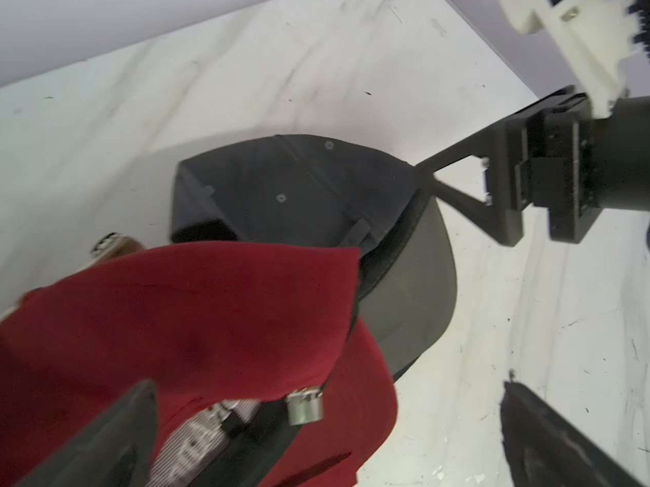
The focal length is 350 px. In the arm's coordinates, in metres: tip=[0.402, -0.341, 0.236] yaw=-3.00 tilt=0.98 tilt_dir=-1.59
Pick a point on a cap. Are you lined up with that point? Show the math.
Cap: at (287, 190)
Where the gripper would land if it went straight down: (287, 405)
Error right in the picture ≈ -0.003 m
Error up in the picture ≈ 0.166 m
Picture right, in the arm's axes = (cos(yaw), sin(yaw)) = (cos(-3.00), sin(-3.00)) = (-0.990, -0.141)
Picture up, in the arm's axes = (-sin(yaw), cos(yaw)) = (0.141, -0.990)
Move = error right * picture right + error up * picture up = -0.003 * (-0.990, -0.141) + 0.166 * (0.141, -0.990) = (0.026, -0.164) m
Goal = tip + move = (0.402, -0.341) + (0.026, -0.164) = (0.428, -0.505) m
Distance to move = sqrt(0.026^2 + (-0.164)^2) = 0.166 m
Lined up (within 0.02 m)? 0.166 >= 0.02, so no
